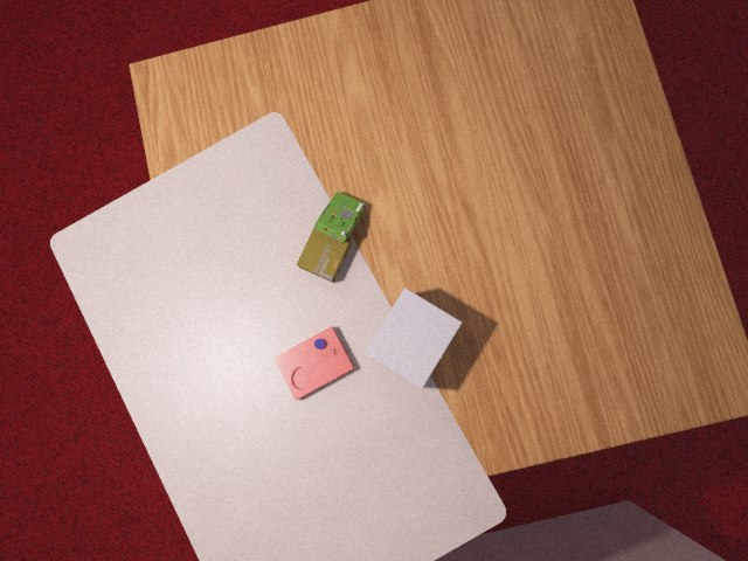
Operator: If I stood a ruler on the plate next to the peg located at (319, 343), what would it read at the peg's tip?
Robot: 0.6 cm
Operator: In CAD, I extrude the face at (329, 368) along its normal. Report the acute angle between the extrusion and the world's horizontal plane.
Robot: 90 degrees
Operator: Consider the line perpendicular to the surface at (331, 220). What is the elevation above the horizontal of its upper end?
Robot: 61 degrees
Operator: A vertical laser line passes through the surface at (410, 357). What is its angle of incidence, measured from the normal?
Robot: 0 degrees
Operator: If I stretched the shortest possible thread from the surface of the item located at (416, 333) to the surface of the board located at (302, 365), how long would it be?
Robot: 2.7 cm
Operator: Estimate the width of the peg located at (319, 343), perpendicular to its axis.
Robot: 1.5 cm
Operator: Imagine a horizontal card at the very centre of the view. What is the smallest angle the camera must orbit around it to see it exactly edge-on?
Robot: 81 degrees
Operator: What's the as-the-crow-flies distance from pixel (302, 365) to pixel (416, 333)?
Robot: 17.7 cm
